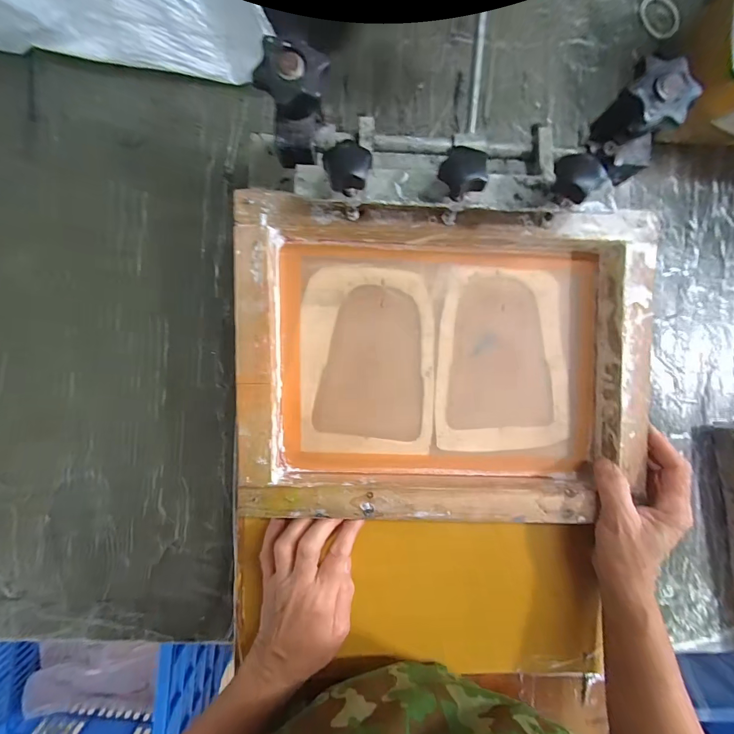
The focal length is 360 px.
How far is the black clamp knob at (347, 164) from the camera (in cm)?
25.7
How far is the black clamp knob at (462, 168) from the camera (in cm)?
25.7
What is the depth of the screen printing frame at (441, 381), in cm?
32.1
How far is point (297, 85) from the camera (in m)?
0.24
